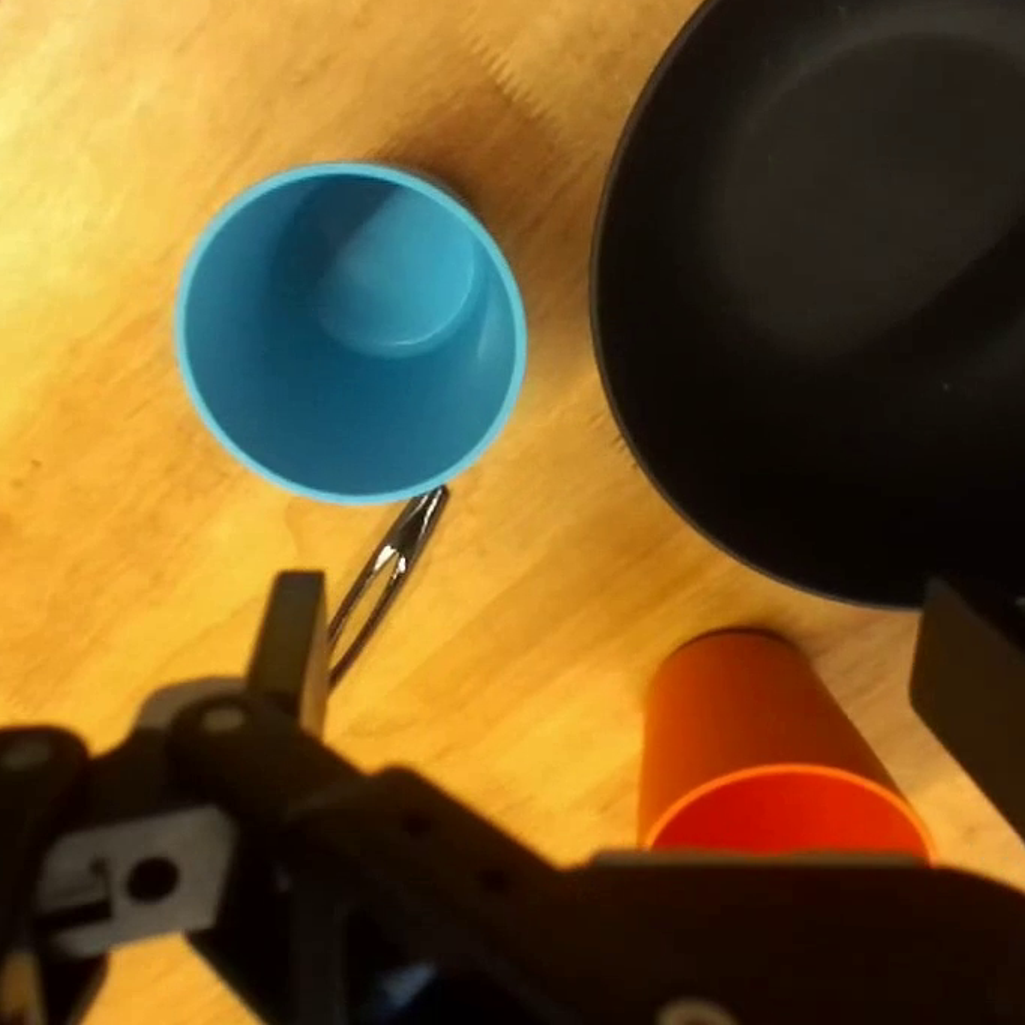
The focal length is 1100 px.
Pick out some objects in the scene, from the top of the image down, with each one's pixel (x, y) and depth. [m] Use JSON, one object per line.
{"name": "light blue cup", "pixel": [348, 332], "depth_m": 0.325}
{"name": "silver metal utensil", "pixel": [383, 577], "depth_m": 0.357}
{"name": "orange cup", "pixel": [746, 751], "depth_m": 0.286}

